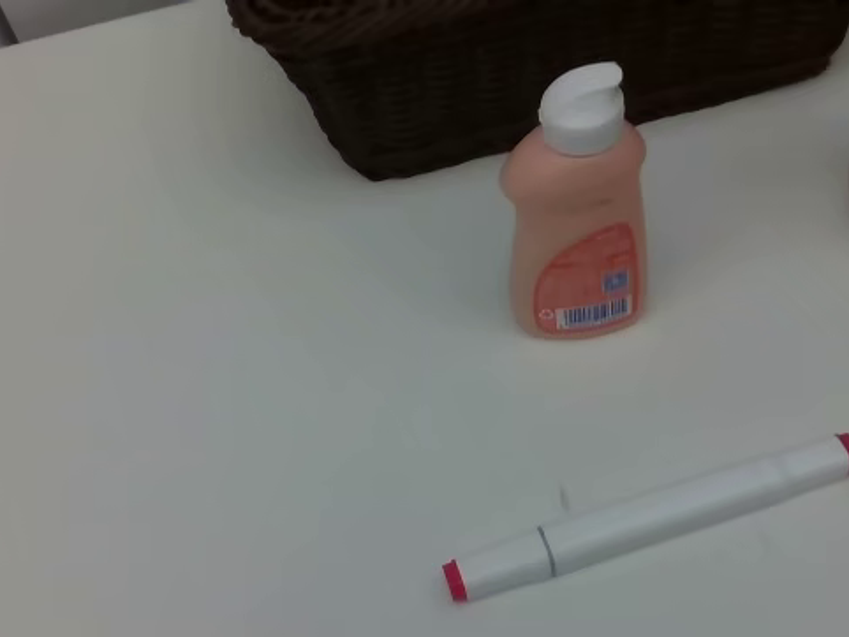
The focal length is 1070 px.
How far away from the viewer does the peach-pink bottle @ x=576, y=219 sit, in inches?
15.4 in
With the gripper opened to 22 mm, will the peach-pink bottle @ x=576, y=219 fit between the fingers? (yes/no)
no
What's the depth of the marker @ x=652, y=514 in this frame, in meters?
0.383 m
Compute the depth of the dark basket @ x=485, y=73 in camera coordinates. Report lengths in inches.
18.3 in
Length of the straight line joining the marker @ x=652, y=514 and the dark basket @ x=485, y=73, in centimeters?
20.8 cm
